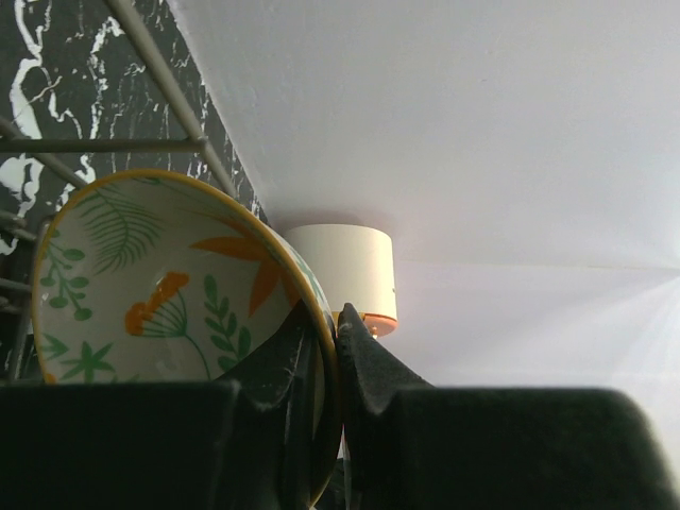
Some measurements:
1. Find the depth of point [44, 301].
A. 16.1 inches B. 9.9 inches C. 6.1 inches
C. 6.1 inches
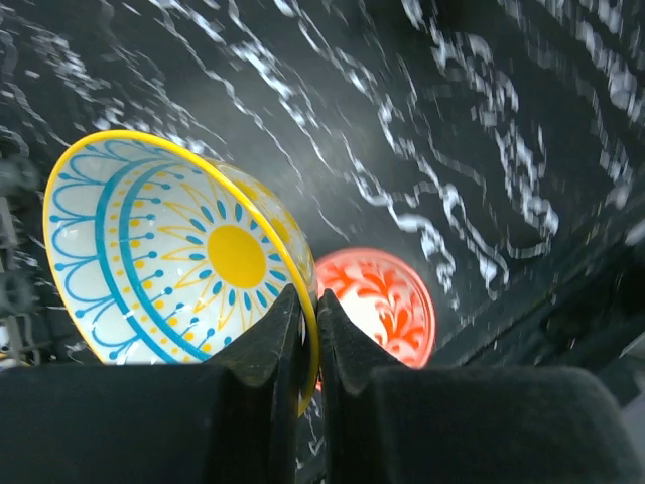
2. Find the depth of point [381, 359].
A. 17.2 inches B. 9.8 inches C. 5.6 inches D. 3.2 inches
D. 3.2 inches
